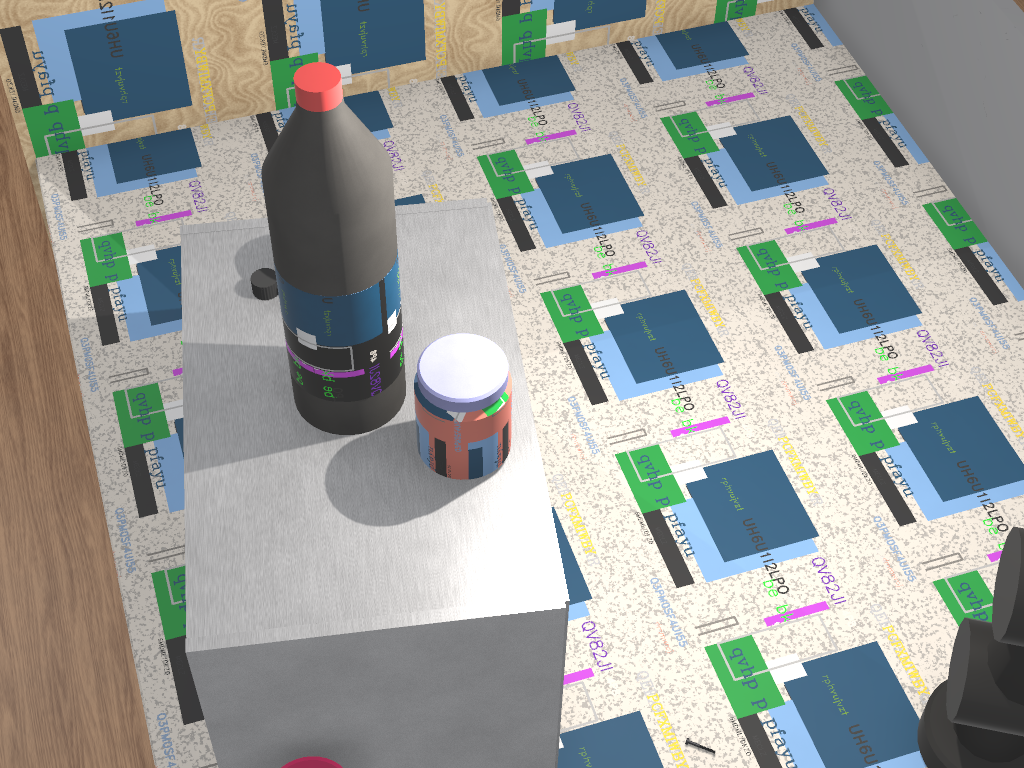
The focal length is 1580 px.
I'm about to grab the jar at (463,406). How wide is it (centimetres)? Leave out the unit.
6.9
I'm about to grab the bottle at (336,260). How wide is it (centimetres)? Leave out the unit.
8.6
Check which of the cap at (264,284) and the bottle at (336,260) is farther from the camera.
cap
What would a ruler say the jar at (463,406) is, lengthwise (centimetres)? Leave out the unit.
11.0
